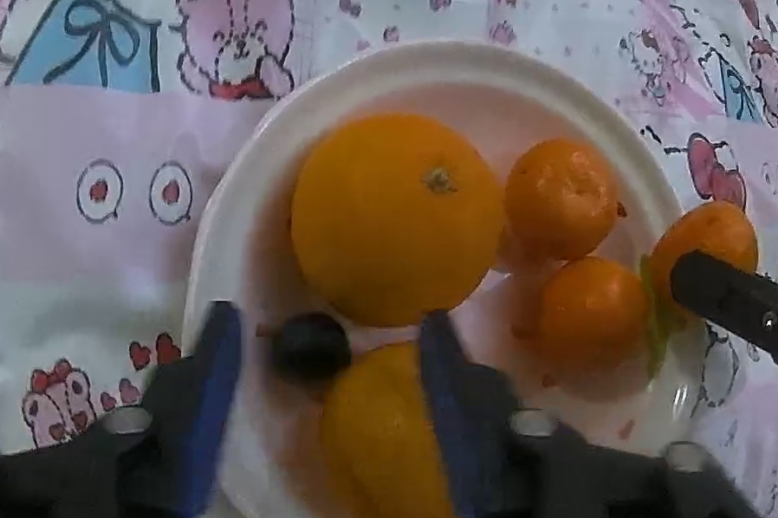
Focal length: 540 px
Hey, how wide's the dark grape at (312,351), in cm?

2.3 centimetres

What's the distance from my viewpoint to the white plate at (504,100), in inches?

7.5 inches

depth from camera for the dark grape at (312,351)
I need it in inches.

5.7 inches

